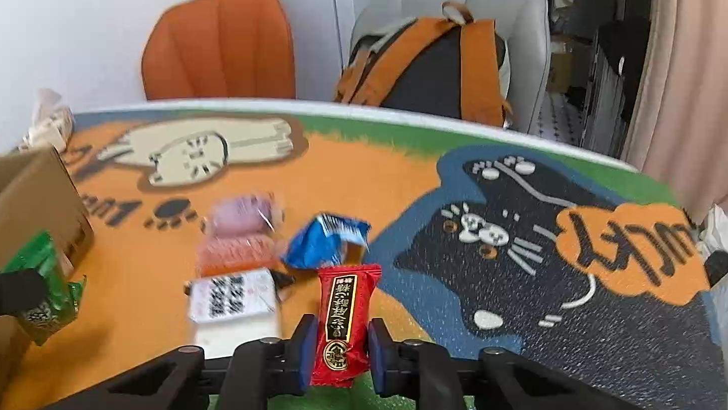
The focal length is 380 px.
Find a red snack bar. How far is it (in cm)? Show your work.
Pixel: (344, 320)
Opposite edges: (341, 387), (350, 264)
Apparent size = √((350 − 341)² + (387 − 264)²) = 123 px
Actual size ≈ 4.7 cm
Depth = focal length × actual size ÷ apparent size = 380 × 4.7 ÷ 123 = 14.5 cm
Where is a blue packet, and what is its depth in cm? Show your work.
Pixel: (324, 243)
Opposite edges: (289, 242), (367, 242)
Apparent size = 367 − 289 = 78 px
Actual size ≈ 4.8 cm
Depth = focal length × actual size ÷ apparent size = 380 × 4.8 ÷ 78 = 23.4 cm
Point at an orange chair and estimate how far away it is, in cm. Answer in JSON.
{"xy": [221, 49], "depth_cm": 98.5}
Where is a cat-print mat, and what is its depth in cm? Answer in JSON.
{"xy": [507, 215], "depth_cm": 26.7}
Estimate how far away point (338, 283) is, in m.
0.142
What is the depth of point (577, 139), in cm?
174.7
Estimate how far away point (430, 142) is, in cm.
36.1
